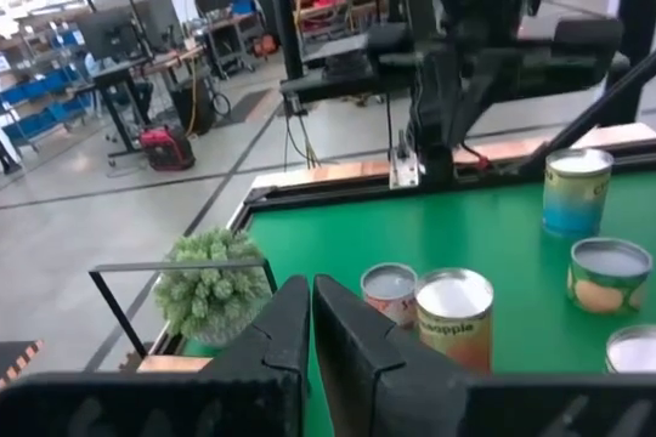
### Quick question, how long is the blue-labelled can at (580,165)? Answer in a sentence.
The longest side of the blue-labelled can at (580,165) is approximately 11.2 cm.

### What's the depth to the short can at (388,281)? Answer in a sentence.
Measured from the camera, the short can at (388,281) is 46.1 cm away.

